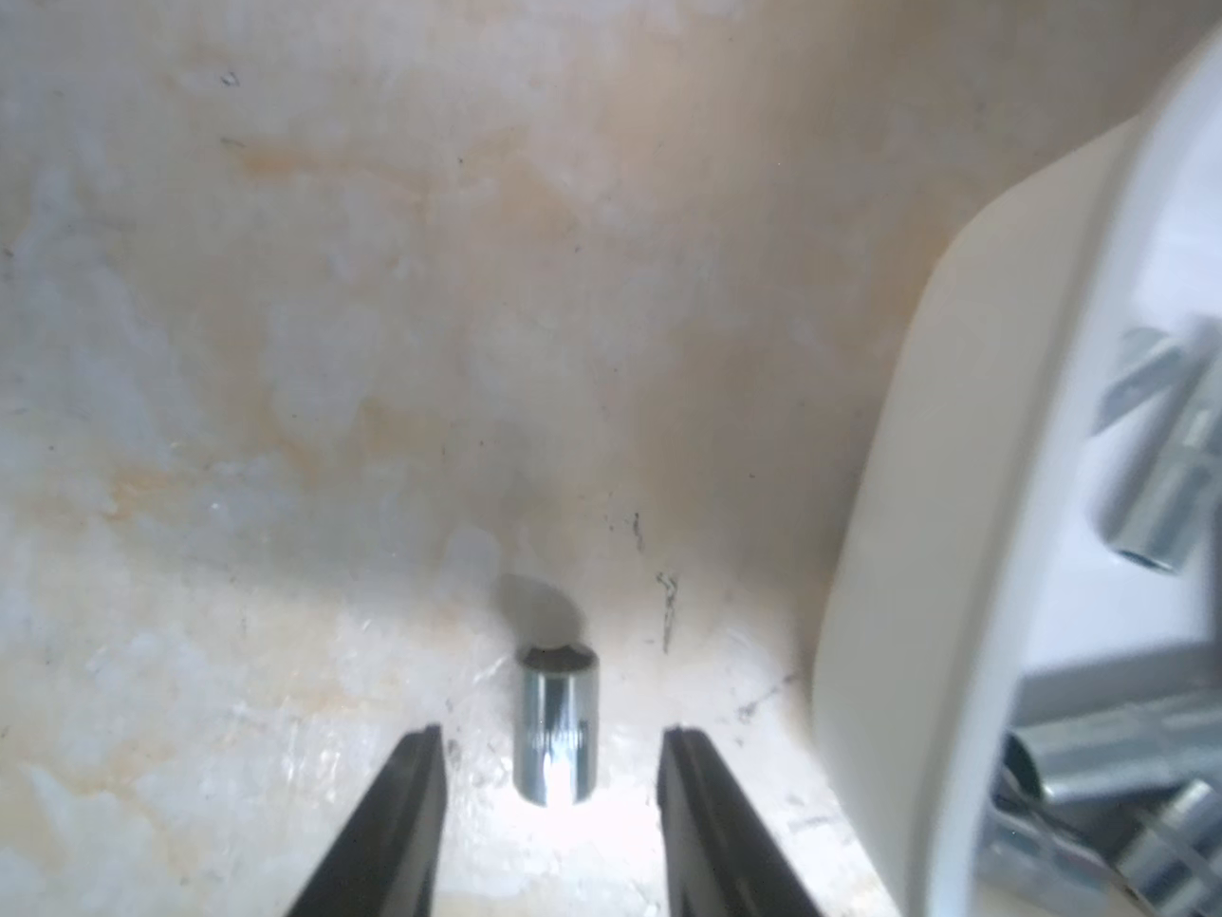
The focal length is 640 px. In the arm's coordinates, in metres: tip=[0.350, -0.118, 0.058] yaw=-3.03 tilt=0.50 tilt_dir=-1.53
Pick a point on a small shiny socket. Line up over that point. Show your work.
Small shiny socket: at (557, 737)
Going straight down, the gripper lands at: (562, 678)
Gap right in the image ≈ -0.001 m
Gap up in the image ≈ -0.010 m
Image right, in the arm's axes = (cos(yaw), sin(yaw)) = (cos(-3.03), sin(-3.03)) = (-0.994, -0.111)
Image up, in the arm's axes = (-sin(yaw), cos(yaw)) = (0.111, -0.994)
Move = gap right × image right + gap up × image up = -0.001 × (-0.994, -0.111) + (-0.010) × (0.111, -0.994) = (0.000, 0.010) m
Target = tip + move = (0.350, -0.118) + (0.000, 0.010) = (0.350, -0.108) m
Length of the move = √(0.000² + 0.010²) = 0.010 m
Lined up already (within 0.02 m)? 0.010 < 0.02, so yes
